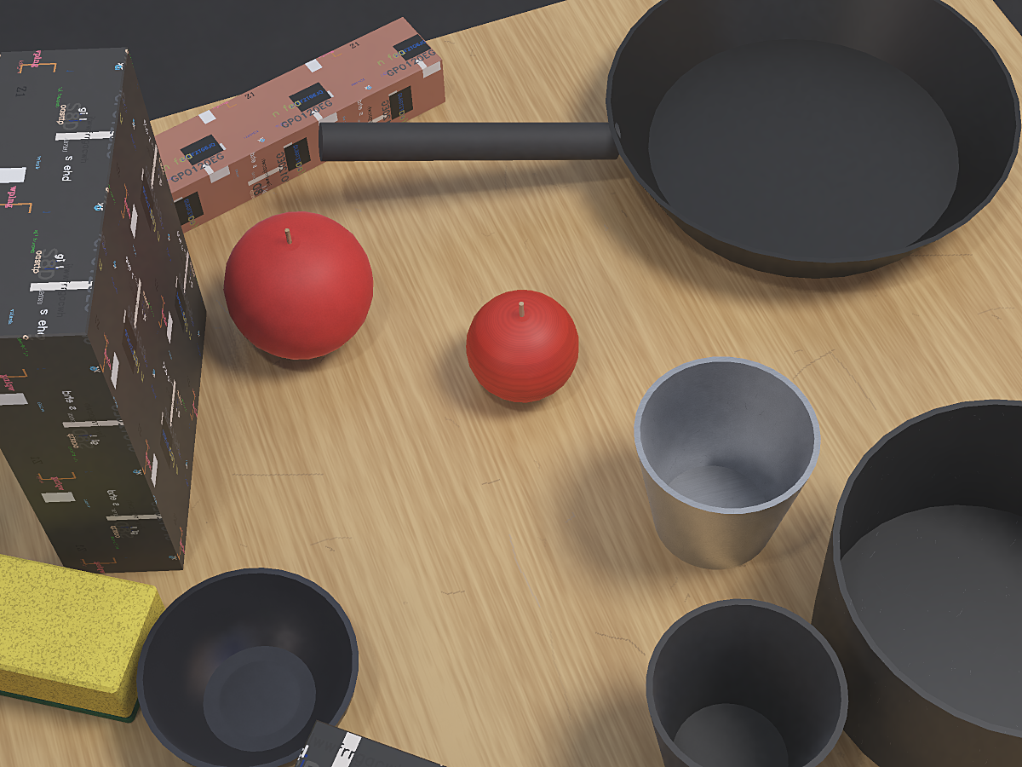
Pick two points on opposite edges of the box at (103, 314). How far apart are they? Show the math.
Physical size ≈ 26.3 cm
Edge pixels: (103, 49), (103, 573)
Size in the image = 573 - 49 = 524 px
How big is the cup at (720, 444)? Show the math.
Physical size ≈ 10.3 cm
Edge pixels: (660, 539), (769, 368)
Size in the image = √((769 - 660)² + (539 - 368)²) = 203 px
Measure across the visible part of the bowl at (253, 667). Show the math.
Physical size ≈ 10.3 cm
Edge pixels: (138, 667), (358, 667)
Size in the image = 358 - 138 = 220 px
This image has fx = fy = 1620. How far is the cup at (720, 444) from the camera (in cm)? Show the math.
Distance = focal length × physical size / size in the image = 1620 × 10.3 / 203 = 82.2 cm
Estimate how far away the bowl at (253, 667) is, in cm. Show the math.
Distance = focal length × physical size / size in the image = 1620 × 10.3 / 220 = 75.8 cm
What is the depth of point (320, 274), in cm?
85.2
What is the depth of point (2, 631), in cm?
77.4
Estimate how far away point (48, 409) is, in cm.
70.6
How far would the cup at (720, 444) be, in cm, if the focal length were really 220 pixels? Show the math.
Distance = focal length × physical size / size in the image = 220 × 10.3 / 203 = 11.2 cm
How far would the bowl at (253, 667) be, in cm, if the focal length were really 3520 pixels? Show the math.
Distance = focal length × physical size / size in the image = 3520 × 10.3 / 220 = 164.8 cm
